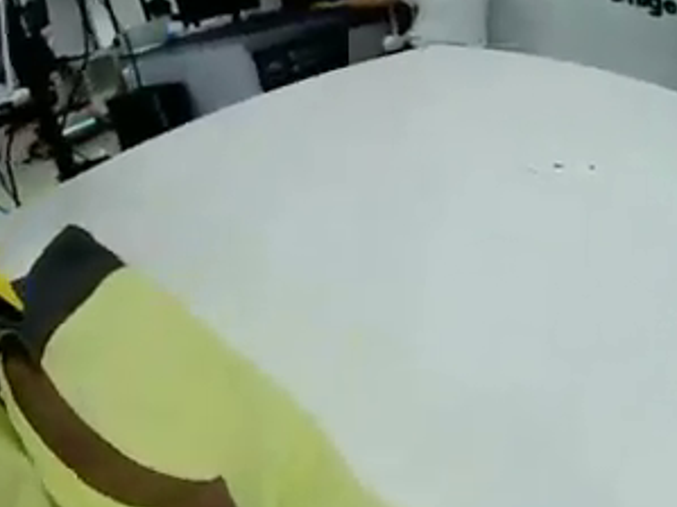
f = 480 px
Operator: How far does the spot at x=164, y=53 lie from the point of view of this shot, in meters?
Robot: Somewhere near 2.285 meters.
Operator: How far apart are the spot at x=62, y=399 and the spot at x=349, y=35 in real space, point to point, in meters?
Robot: My estimate is 2.364 meters.
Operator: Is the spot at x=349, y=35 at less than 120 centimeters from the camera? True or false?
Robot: False
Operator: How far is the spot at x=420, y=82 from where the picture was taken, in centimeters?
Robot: 68.2 centimeters from the camera.
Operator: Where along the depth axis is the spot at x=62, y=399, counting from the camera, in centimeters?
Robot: It's about 18.7 centimeters away.
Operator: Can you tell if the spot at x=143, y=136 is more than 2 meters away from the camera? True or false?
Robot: True
